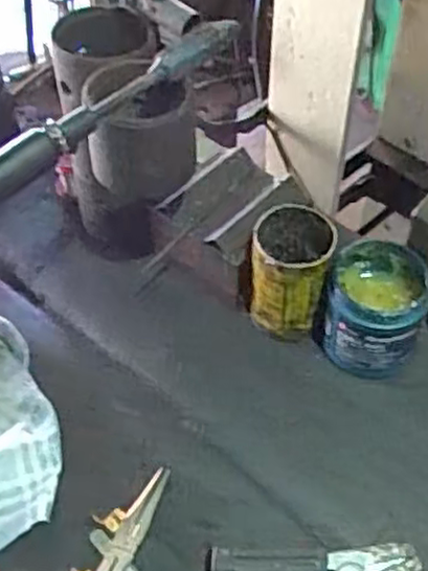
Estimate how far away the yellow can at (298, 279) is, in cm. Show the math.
Endpoints: (303, 204), (265, 331)
Actual size ≈ 12.5 cm
Apparent size = √((303 − 265)² + (331 − 204)²) = 133 px
Focal length ≈ 740 px
Distance from the camera = focal length × actual size / apparent size = 740 × 12.5 / 133 = 69.5 cm
